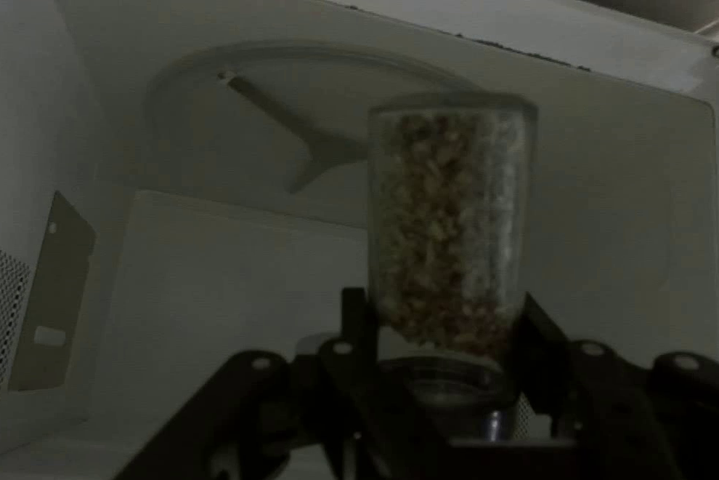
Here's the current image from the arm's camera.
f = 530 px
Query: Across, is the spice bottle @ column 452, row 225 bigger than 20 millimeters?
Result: yes
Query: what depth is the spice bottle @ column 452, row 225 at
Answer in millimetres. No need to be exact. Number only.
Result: 130
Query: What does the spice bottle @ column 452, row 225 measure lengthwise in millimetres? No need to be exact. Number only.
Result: 77
